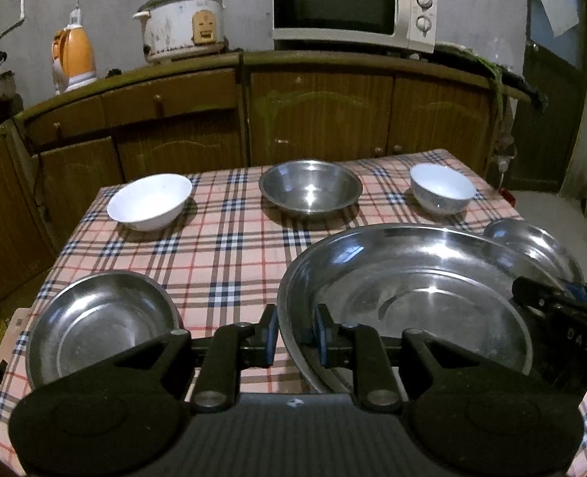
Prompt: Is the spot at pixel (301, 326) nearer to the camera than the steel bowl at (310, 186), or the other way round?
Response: spot at pixel (301, 326)

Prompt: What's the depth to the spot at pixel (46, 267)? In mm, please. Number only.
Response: 837

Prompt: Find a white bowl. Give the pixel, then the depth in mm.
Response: (149, 201), 486 mm

